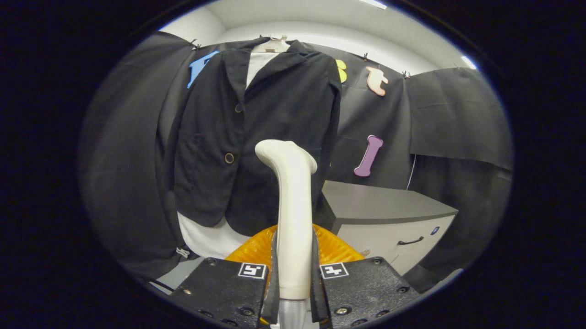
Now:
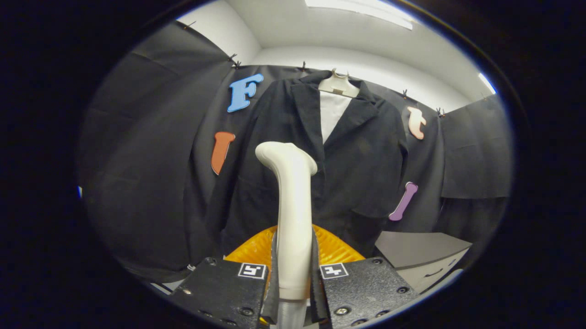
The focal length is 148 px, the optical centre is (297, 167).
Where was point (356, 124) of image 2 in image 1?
[276, 70]
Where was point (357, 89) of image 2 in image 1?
[288, 46]
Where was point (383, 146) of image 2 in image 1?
[309, 87]
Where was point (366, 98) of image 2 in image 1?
[295, 51]
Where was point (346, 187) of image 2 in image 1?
[268, 123]
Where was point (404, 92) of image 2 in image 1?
[365, 55]
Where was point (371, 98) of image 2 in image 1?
[302, 51]
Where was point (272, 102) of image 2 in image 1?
[209, 69]
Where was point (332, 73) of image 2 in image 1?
[270, 38]
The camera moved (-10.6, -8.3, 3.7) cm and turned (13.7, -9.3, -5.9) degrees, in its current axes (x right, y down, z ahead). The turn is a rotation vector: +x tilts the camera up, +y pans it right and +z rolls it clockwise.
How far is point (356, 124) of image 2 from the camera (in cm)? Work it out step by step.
Match in image 1: (276, 70)
Lens distortion: too large to triangulate
Depth ≈ 29.7 cm
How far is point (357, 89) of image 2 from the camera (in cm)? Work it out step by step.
Match in image 1: (288, 46)
Lens distortion: too large to triangulate
Depth ≈ 34.1 cm
